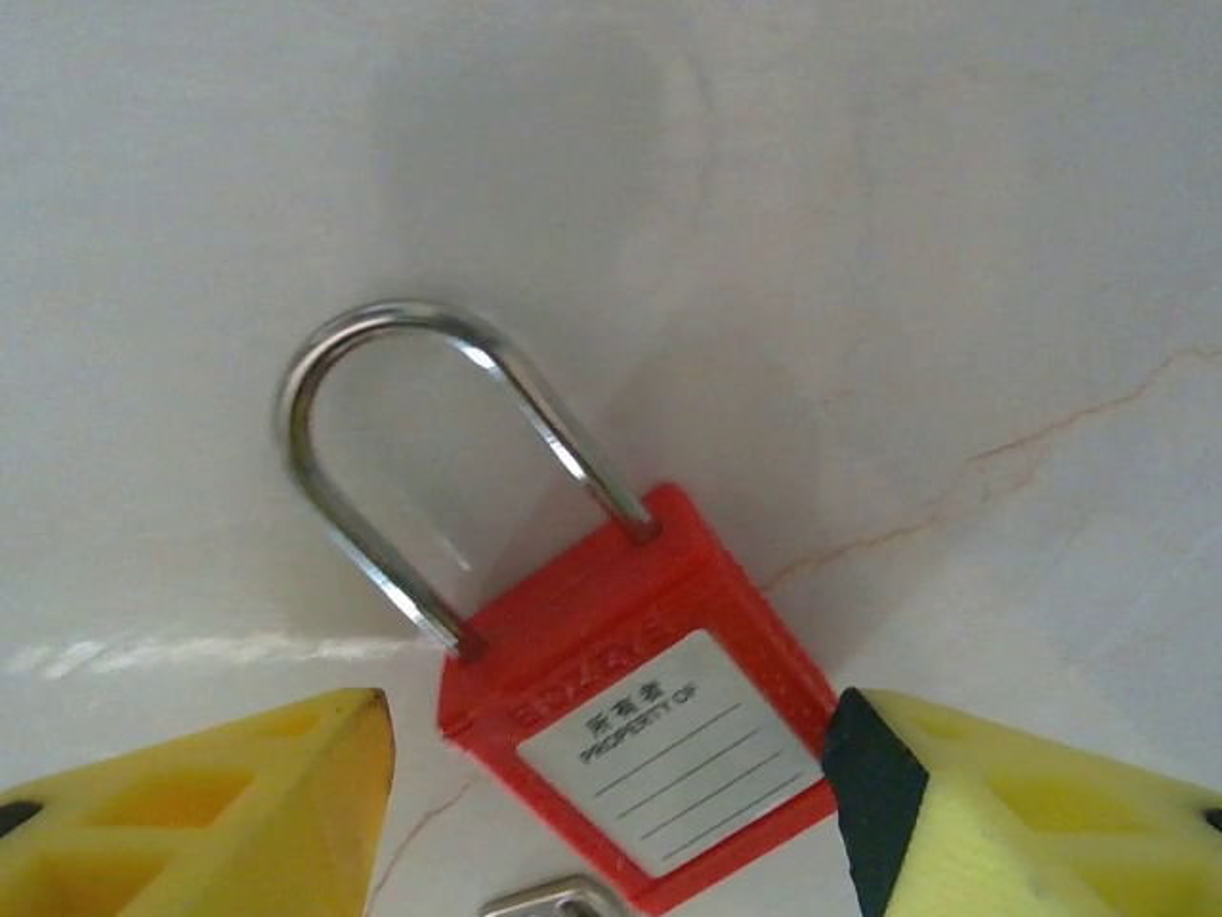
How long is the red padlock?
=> 8.7 centimetres
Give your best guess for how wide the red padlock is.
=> 3.8 centimetres
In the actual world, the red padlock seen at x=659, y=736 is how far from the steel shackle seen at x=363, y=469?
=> 5.0 centimetres
